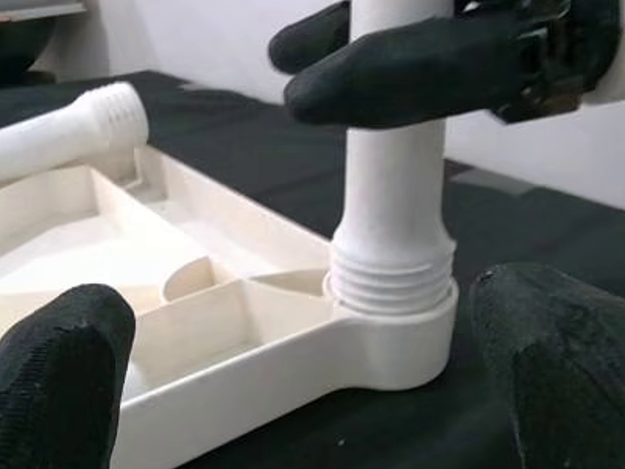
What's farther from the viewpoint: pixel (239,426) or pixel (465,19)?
Pixel (239,426)
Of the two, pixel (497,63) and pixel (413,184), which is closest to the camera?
Pixel (497,63)
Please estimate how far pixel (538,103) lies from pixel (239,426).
16.5 centimeters
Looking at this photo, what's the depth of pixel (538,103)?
21.4 centimeters
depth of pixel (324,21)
26.1 centimeters
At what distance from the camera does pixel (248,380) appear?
24.8 centimeters
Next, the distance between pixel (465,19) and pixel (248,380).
15.3 centimeters
